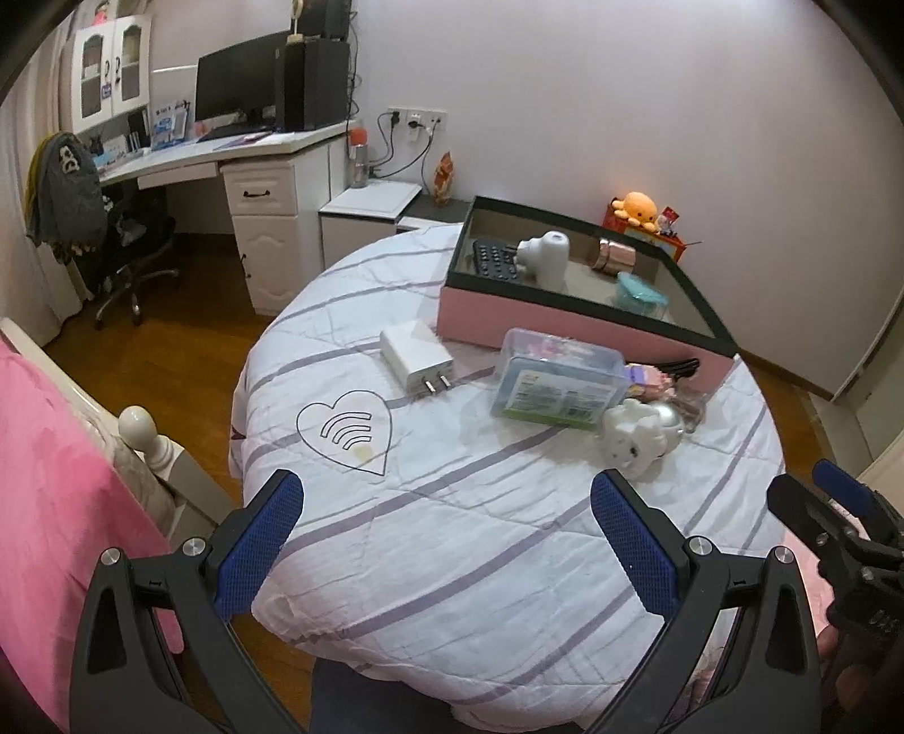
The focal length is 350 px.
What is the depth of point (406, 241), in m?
0.41
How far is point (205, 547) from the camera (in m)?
0.06
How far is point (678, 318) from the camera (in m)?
0.35
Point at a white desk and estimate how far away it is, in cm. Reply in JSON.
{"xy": [226, 153], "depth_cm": 81.7}
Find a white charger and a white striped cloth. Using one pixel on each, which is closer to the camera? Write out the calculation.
White charger: pixel (416, 359), depth ≈ 25.1 cm
White striped cloth: pixel (452, 537), depth ≈ 18.3 cm
Depths: 18.3 < 25.1
Closer to the camera: white striped cloth
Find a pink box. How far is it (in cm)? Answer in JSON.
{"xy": [509, 317], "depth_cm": 26.6}
